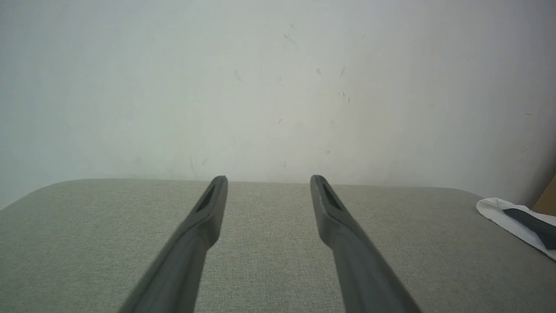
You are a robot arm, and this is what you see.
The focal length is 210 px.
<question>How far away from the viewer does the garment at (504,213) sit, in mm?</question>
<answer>430 mm</answer>
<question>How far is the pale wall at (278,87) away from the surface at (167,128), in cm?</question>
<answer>30.0 cm</answer>
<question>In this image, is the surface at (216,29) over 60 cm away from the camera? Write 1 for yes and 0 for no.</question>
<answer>0</answer>
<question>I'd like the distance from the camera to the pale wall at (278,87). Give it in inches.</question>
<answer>21.3 in</answer>
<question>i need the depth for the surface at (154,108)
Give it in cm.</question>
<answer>52.5 cm</answer>
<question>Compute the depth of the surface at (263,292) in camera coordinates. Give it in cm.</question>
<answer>23.3 cm</answer>
